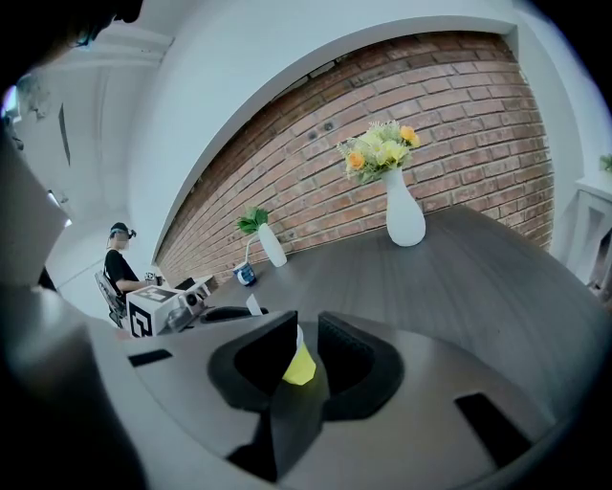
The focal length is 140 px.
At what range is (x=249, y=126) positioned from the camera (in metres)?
0.57

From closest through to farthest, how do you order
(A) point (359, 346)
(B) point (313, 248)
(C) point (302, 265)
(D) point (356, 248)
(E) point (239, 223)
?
(A) point (359, 346)
(D) point (356, 248)
(C) point (302, 265)
(E) point (239, 223)
(B) point (313, 248)

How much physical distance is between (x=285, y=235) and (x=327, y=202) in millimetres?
283

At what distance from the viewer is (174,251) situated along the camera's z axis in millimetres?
1564

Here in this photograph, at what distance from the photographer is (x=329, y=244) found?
25.14 inches

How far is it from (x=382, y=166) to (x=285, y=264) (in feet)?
1.73

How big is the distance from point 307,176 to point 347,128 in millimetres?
247

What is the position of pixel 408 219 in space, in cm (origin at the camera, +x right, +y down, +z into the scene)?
(25.7, -5.2, 31.8)

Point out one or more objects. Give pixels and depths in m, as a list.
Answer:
- cup [301,368]: 0.145 m

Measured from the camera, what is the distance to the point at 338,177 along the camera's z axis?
0.54 meters

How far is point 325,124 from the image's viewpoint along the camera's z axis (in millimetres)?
469

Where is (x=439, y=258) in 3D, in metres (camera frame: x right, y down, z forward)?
(0.287, 0.040, 0.246)

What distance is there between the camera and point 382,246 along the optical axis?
1.354 ft

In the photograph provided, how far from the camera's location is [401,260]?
312mm

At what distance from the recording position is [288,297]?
393 millimetres

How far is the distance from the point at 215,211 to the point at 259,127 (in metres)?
0.61

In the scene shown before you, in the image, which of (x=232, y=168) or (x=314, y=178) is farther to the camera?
(x=232, y=168)

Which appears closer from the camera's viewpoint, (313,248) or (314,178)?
(314,178)
